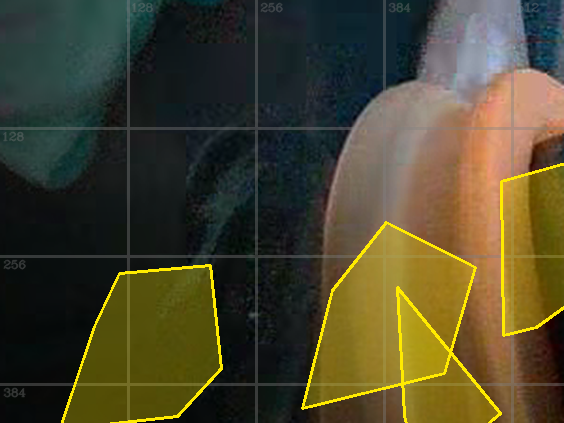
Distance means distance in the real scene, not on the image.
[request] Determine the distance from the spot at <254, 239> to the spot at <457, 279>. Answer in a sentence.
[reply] They're about 0.02 m apart.
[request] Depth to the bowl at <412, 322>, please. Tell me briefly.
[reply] Around 0.08 m.
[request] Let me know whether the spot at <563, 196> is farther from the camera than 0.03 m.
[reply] yes
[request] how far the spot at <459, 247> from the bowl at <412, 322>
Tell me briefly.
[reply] 0.01 m
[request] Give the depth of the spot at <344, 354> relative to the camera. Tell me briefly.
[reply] About 0.08 m.
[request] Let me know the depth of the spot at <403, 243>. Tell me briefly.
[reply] Close to 0.08 m.
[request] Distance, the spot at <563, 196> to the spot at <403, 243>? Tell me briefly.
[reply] approx 0.02 m
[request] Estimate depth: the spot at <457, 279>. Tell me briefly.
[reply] 0.08 m from the camera.
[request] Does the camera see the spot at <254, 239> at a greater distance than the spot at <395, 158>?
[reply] no
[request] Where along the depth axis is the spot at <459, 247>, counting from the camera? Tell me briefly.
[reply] 0.08 m from the camera.
